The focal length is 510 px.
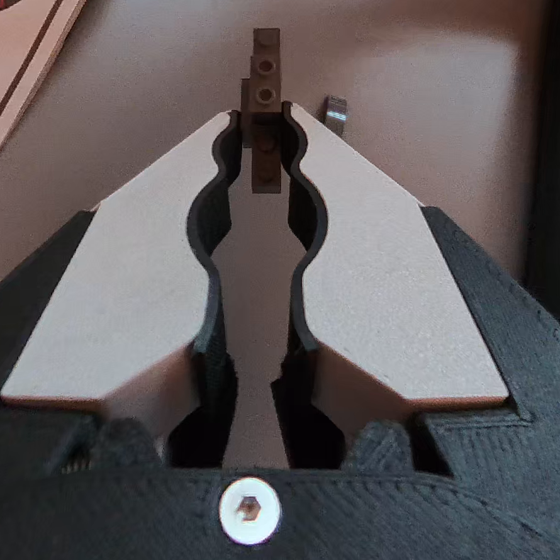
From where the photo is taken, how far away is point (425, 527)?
0.057m

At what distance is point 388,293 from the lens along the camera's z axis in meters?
0.081

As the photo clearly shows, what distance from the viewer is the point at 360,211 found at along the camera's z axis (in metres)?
0.095

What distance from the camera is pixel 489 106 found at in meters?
0.216

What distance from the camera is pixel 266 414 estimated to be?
0.174 metres

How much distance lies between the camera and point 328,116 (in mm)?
190

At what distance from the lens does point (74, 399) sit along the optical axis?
6.9cm
